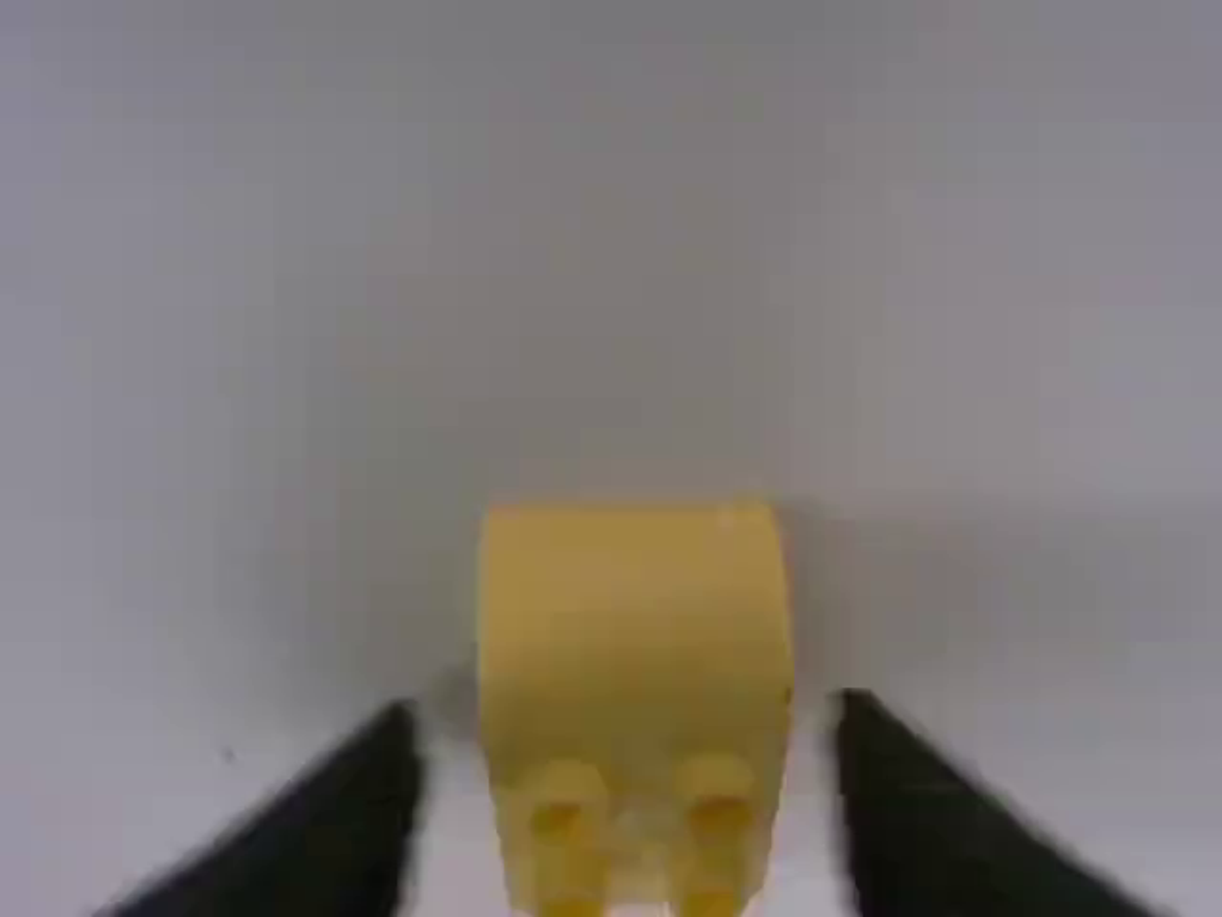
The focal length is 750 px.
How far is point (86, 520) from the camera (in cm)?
8.6
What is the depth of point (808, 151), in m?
0.069
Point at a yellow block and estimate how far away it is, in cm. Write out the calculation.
Position in the image: (634, 639)
Edges: (480, 708), (793, 708)
Span in the image = 793 - 480 = 313 px
Physical span ≈ 3.2 cm
Distance from the camera = focal length · physical span / span in the image = 750 · 3.2 / 313 = 7.7 cm
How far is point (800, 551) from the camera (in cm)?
9.3
